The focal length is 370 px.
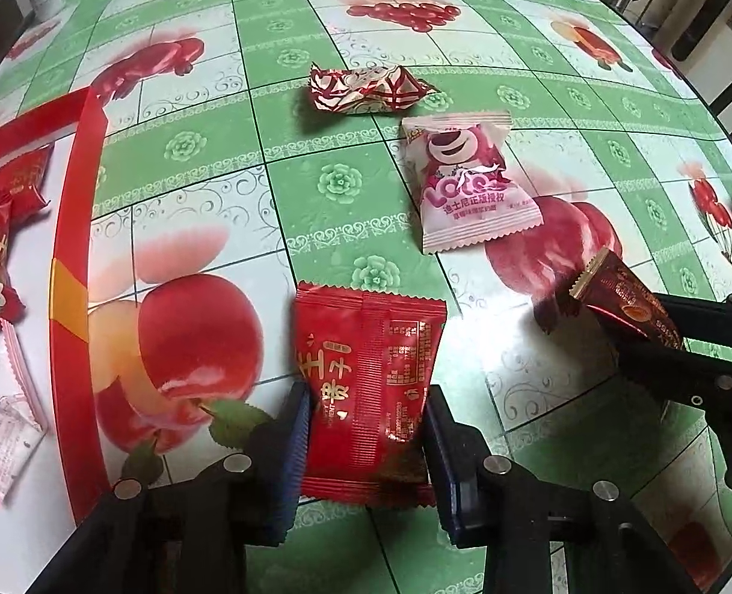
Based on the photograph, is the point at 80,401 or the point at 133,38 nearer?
the point at 80,401

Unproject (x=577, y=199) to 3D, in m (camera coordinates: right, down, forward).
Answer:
(0.114, -0.053, 0.172)

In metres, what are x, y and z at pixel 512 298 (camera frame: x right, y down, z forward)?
(0.061, 0.000, 0.147)

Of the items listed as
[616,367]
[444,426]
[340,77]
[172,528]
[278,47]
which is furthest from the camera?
[278,47]

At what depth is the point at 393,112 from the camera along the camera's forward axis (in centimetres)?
17.7

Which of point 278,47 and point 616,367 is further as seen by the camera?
point 278,47

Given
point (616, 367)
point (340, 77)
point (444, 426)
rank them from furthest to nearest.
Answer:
point (340, 77), point (616, 367), point (444, 426)

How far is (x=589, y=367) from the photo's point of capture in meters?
0.140

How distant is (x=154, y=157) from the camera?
0.156m

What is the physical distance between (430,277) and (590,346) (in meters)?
0.081

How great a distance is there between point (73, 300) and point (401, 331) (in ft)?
0.426

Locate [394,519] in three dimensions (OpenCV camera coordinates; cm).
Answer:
(1.0, 7.9, 11.4)

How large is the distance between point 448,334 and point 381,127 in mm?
107

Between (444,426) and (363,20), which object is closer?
(444,426)

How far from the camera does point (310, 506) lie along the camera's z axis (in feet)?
0.371

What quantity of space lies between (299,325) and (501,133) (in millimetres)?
125

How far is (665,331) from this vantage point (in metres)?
0.115

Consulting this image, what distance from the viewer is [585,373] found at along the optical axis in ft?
0.456

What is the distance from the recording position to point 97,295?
0.130m

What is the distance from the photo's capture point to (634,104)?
0.735ft

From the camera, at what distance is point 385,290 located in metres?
0.143

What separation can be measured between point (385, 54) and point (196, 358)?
0.661 feet

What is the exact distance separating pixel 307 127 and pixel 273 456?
0.150 meters
